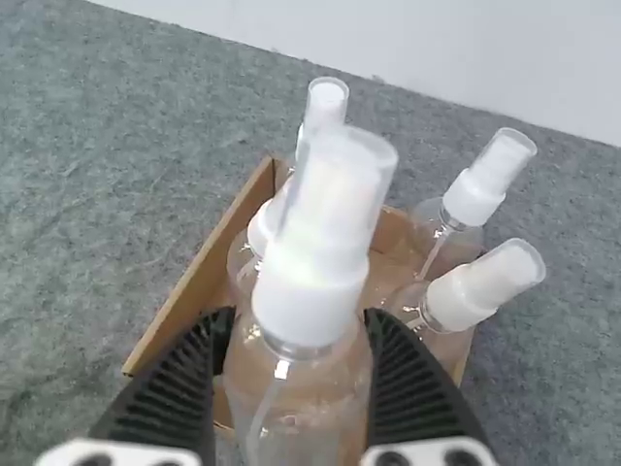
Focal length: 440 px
the surface at (179, 371) to the surface at (550, 428) straight line = 298 mm.
the surface at (153, 82) ↔ the surface at (139, 350) distance = 275 mm.
the surface at (309, 301) ↔ the surface at (379, 382) distance = 25 mm.
the surface at (379, 382) camera distance = 101 mm.
the surface at (550, 428) or the surface at (309, 301) in front = The surface at (309, 301).
